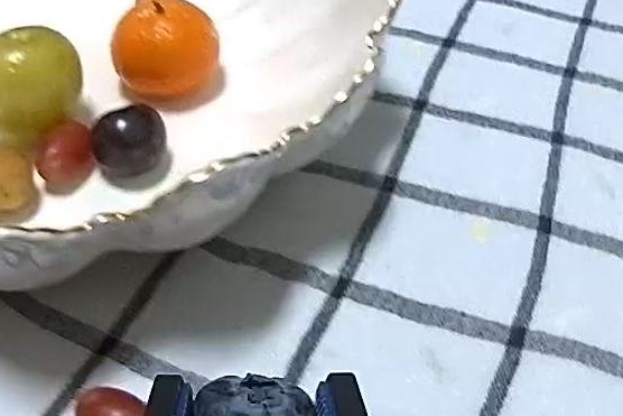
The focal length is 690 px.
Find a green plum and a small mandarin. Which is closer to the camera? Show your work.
Green plum: at (20, 83), depth ≈ 24.2 cm
Small mandarin: at (165, 47), depth ≈ 26.7 cm
Depths: 24.2 < 26.7
Closer to the camera: green plum
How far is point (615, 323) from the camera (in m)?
0.205
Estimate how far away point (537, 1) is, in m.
0.347
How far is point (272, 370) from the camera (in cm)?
20.6
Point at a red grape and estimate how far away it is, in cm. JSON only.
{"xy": [109, 415], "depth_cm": 18.1}
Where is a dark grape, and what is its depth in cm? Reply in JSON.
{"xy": [129, 140], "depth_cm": 24.3}
